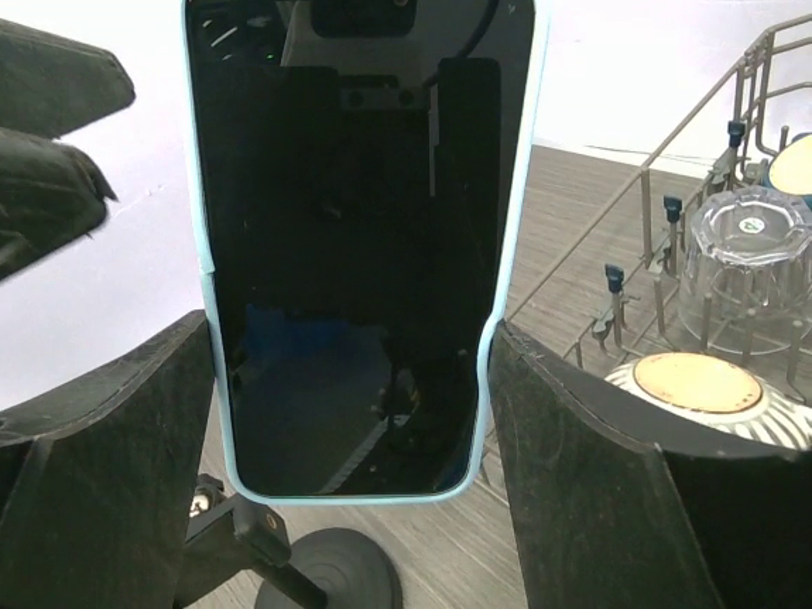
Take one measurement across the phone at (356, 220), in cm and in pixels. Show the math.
Actual size ≈ 7.4 cm
Endpoints: (194, 220), (518, 220)
Apparent size = 518 − 194 = 324 px
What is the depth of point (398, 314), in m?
0.14
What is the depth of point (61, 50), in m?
0.14
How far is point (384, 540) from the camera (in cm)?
41.7
